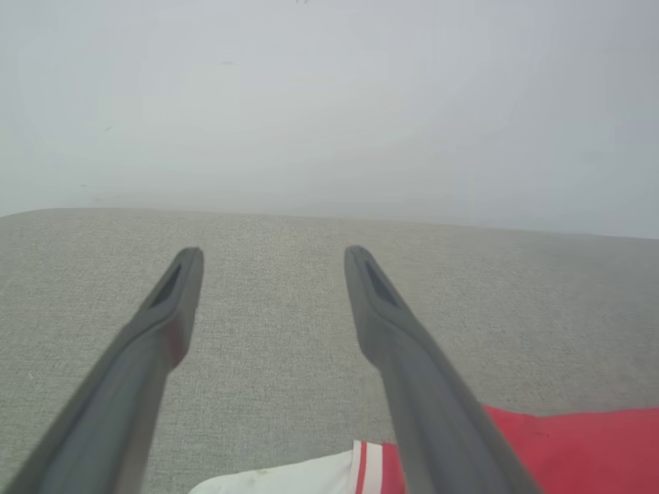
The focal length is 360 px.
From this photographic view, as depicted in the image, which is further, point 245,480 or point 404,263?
point 404,263

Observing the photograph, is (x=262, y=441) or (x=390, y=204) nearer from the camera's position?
(x=262, y=441)

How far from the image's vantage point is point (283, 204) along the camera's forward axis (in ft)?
2.165

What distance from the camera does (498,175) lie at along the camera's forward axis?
67.3 centimetres

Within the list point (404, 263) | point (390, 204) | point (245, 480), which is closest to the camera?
point (245, 480)

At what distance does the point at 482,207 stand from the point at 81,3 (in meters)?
0.743

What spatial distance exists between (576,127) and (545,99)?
0.283ft

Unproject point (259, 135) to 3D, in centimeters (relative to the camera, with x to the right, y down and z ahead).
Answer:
(-11.8, -18.8, 58.5)

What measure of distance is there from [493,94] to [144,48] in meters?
0.551

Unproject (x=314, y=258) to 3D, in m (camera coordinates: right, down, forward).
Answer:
(-0.018, 0.012, 0.393)

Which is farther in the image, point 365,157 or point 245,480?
point 365,157

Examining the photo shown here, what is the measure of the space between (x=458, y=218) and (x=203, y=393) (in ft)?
1.953

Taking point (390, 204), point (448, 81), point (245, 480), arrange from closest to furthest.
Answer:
point (245, 480)
point (448, 81)
point (390, 204)

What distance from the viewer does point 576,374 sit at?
310 millimetres

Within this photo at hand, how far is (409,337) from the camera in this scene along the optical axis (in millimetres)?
76

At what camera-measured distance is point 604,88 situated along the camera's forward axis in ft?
1.983

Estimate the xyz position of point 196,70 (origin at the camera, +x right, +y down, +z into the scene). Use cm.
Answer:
(-20.5, -27.3, 51.7)

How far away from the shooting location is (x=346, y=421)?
9.70 inches

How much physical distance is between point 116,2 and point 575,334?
0.686 meters

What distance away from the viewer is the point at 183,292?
83mm

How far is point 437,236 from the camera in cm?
47.3

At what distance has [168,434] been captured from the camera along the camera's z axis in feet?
0.716

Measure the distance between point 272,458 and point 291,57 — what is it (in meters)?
0.518
